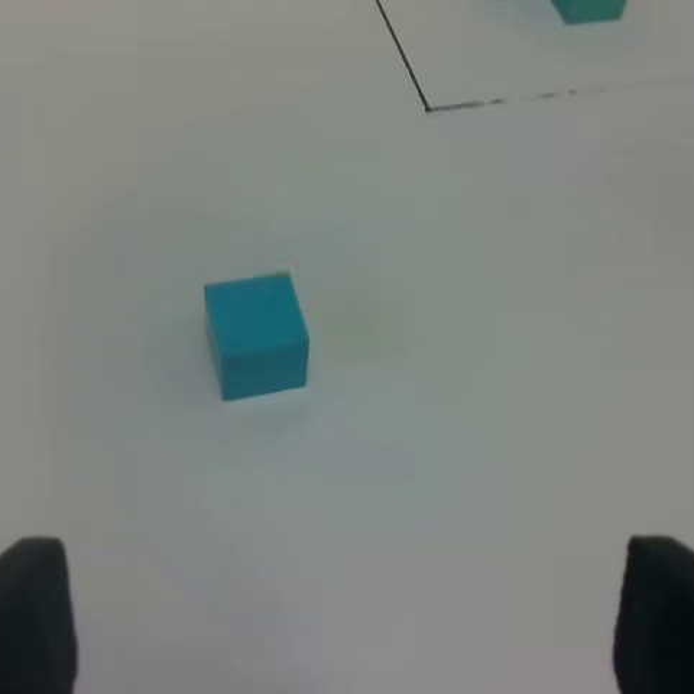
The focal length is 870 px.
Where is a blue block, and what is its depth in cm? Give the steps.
Pixel: (256, 328)
Edge pixels: (247, 280), (269, 392)
Size in the image = sqrt((269 - 247)**2 + (392 - 280)**2) = 114 px
Real size ~ 5.0 cm
Distance from the camera = focal length * real size / size in the image = 870 * 5.0 / 114 = 38.2 cm
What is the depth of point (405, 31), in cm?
56.4
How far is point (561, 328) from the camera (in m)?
0.427
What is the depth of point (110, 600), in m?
0.332
